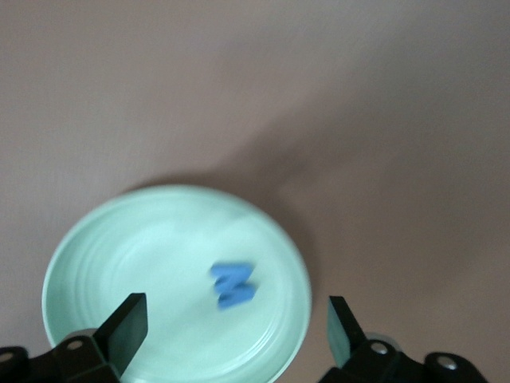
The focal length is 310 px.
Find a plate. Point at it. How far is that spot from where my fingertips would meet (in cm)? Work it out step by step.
Where the fingertips would meet: at (238, 312), depth ≈ 16.4 cm
Plate: at (154, 241), depth ≈ 23.7 cm
Ahead = object depth - fingertip depth = 23.7 - 16.4 = 7.3 cm
Right of the fingertips ≈ -6.8 cm
Down from the fingertips ≈ -2.7 cm
Total distance = √(ahead² + right² + down²) = √(7.3² + (-6.8)² + (-2.7)²) = 10.3 cm
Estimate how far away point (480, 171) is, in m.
0.250
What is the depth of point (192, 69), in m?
0.212
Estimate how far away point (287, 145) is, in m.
0.232
